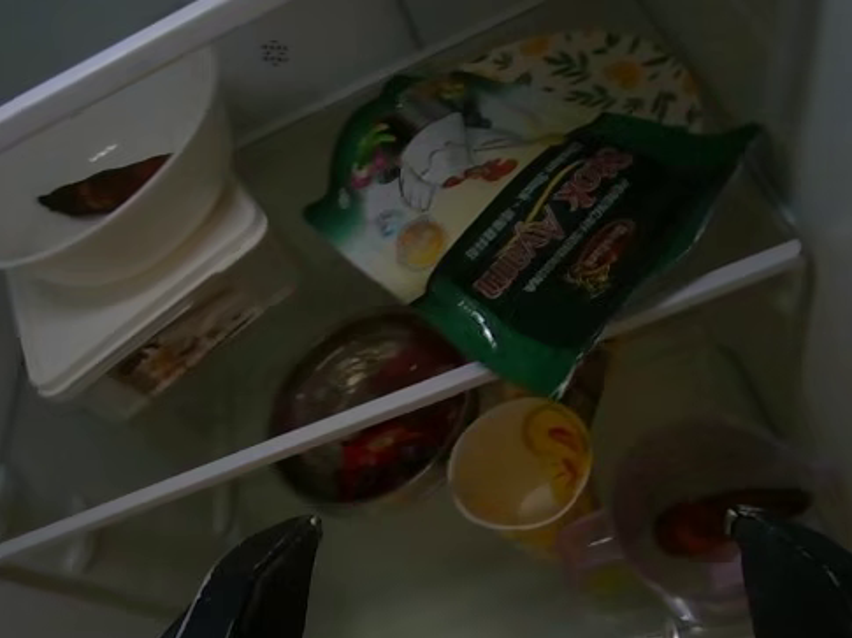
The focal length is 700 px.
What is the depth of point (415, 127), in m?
0.348
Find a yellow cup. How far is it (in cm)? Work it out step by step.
Pixel: (520, 466)
Endpoints: (462, 436), (592, 501)
Size in the image = √((592 - 462)² + (501 - 436)²) = 145 px
Actual size ≈ 8.8 cm
Distance from the camera = focal length · actual size / size in the image = 700 · 8.8 / 145 = 42.5 cm
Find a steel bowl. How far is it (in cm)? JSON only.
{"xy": [383, 352], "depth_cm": 54.2}
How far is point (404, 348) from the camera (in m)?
0.538
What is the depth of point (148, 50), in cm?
23.3
